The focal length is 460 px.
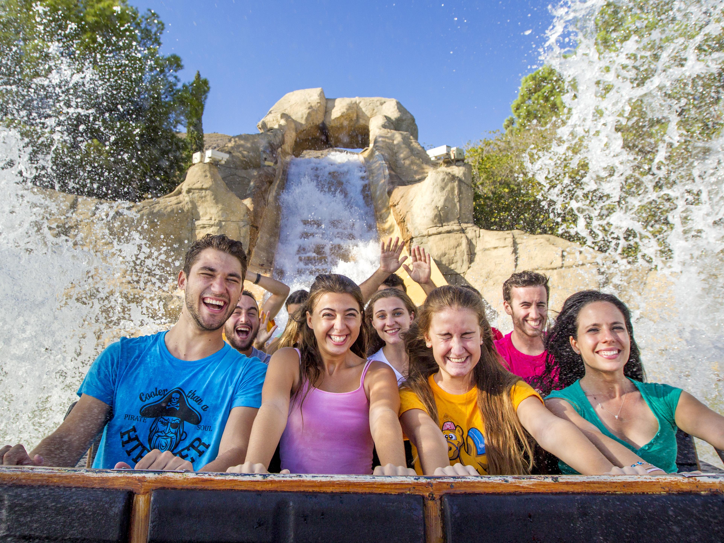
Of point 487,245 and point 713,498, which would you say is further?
point 487,245

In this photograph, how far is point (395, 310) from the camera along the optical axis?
2748 millimetres

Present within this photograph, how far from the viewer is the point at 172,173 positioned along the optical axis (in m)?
14.3

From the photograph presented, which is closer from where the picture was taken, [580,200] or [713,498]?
[713,498]

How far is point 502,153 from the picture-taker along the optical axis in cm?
1587

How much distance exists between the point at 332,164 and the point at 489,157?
5.63 meters

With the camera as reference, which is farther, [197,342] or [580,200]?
[580,200]

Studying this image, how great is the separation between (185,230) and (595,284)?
23.4 feet

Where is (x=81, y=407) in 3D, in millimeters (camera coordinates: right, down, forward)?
(-1030, 497, 1663)

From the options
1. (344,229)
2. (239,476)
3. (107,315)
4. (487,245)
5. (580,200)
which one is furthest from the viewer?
(580,200)

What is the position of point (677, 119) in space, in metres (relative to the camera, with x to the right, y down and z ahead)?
(6.75, -3.26, 10.04)

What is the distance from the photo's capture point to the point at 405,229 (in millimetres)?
9791

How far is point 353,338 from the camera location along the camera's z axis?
195 cm

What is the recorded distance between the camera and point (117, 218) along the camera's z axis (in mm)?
7890

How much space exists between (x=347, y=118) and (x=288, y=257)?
9206mm

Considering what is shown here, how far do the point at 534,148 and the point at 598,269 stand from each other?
845 centimetres

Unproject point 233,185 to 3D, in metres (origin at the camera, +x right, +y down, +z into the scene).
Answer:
(-3.20, -2.14, 11.34)

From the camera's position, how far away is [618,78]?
39.9 ft

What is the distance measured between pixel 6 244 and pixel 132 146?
817cm

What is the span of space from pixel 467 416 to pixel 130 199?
47.7 ft

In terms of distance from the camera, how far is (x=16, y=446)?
119cm

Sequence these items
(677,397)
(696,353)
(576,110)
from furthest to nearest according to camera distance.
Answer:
(576,110), (696,353), (677,397)

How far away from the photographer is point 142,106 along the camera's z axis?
46.3ft
